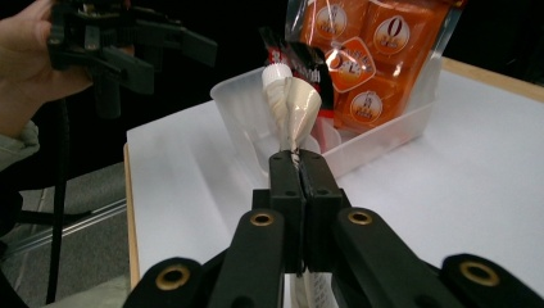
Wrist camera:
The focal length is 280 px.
**Question:** I'm wondering how far the spot at (x=291, y=107) is from the point at (x=36, y=91). Measure in millimeters.
**Answer:** 277

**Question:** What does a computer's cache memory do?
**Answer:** It keeps frequently used data close to the processor so it can be reached quickly.

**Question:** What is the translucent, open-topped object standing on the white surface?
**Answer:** It is a plastic bin.

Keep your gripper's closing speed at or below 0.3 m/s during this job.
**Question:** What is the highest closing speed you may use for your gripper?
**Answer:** The highest closing speed allowed is 0.3 m/s.

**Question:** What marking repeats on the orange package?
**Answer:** Pale round emblems

**Question:** The point at (x=145, y=68) and the spot at (x=291, y=107): which is further from the camera?
**Answer:** point at (x=145, y=68)

**Question:** What's the range from the camera to the point at (x=393, y=22) (millimeters)?
**Answer:** 293

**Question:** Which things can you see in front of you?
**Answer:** Table, plastic bin, orange package, red-and-black packet, white-capped item, hand, black grippers

